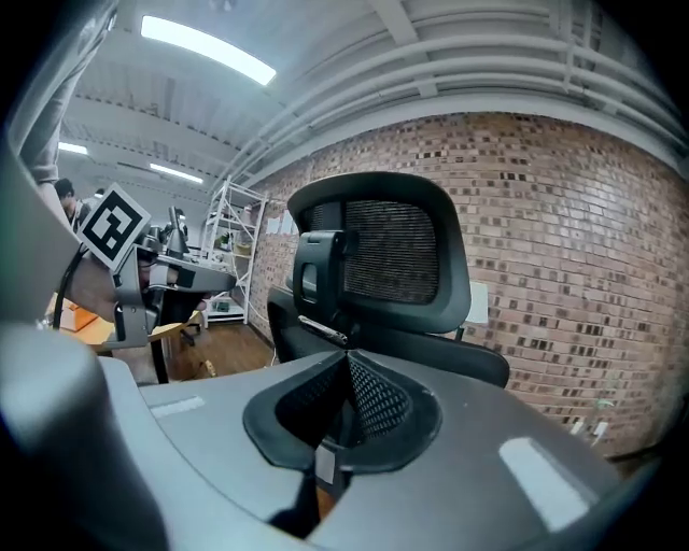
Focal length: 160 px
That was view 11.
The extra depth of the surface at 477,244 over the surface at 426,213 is 547 millimeters.
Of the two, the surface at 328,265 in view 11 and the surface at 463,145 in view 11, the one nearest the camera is the surface at 328,265 in view 11.
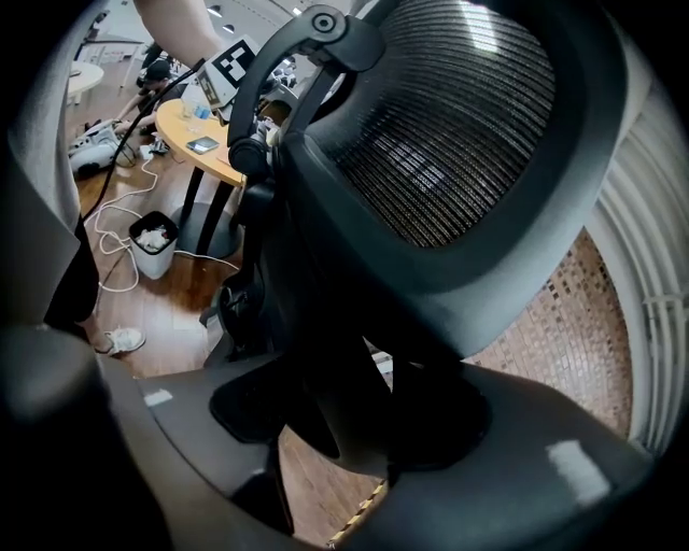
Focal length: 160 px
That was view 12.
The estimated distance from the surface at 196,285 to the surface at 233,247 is 414 millimeters.
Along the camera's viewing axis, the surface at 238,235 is 1174 millimeters out.
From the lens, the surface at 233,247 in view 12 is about 1081 millimeters away.
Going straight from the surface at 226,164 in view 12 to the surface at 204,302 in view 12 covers 748 millimeters.
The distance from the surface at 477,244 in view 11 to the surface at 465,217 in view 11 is 164 millimeters.
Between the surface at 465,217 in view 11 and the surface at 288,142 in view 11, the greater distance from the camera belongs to the surface at 288,142 in view 11.
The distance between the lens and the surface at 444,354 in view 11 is 149 millimeters.
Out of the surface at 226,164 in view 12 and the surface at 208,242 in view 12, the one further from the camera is the surface at 208,242 in view 12.
